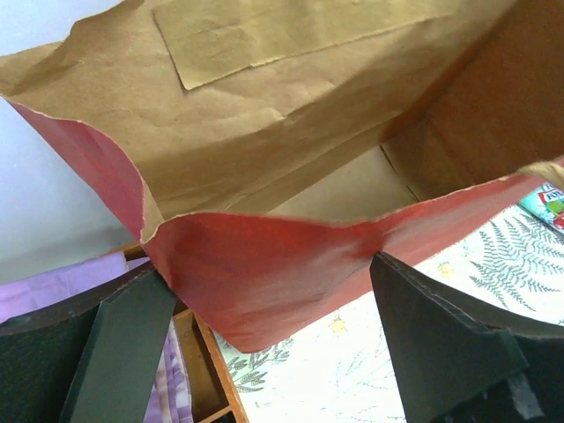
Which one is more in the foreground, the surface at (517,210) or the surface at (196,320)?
the surface at (196,320)

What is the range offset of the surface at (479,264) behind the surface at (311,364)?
6.0 cm

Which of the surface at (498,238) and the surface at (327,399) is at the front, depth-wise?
the surface at (327,399)

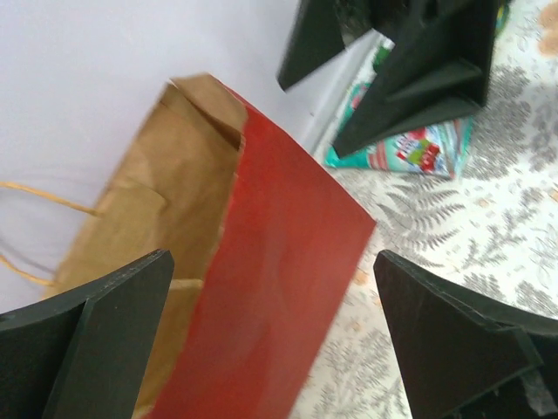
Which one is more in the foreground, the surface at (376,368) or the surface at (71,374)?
the surface at (71,374)

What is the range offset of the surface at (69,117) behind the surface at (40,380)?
23.1 cm

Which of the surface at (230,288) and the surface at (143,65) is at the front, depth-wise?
the surface at (230,288)

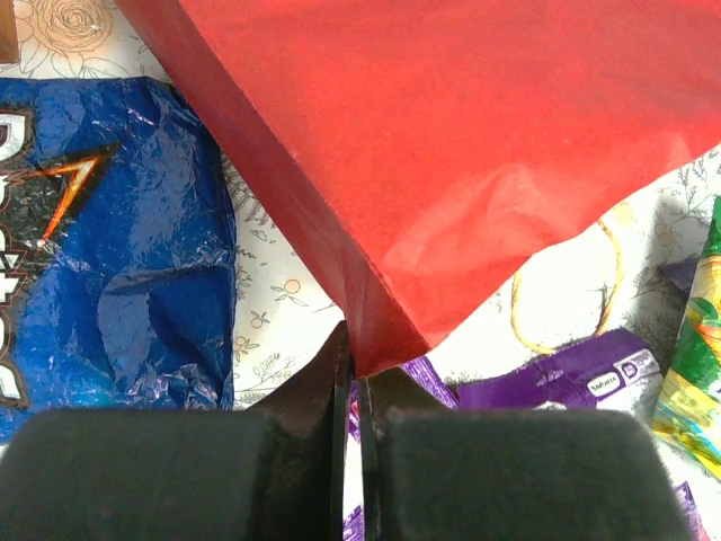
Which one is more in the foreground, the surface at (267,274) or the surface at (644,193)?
the surface at (267,274)

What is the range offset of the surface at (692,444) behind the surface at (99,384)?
5.3 cm

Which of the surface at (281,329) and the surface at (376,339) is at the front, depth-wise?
the surface at (376,339)

